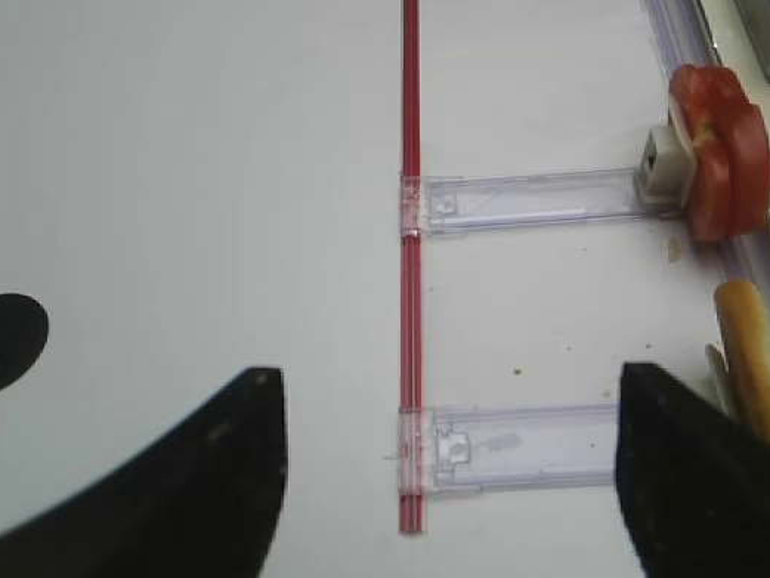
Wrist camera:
- sideways move to the pale bun near (755,362): 10.9 cm to the right
- forward gap from fingertips along the gripper's axis to the pale bun near (755,362): 12.0 cm
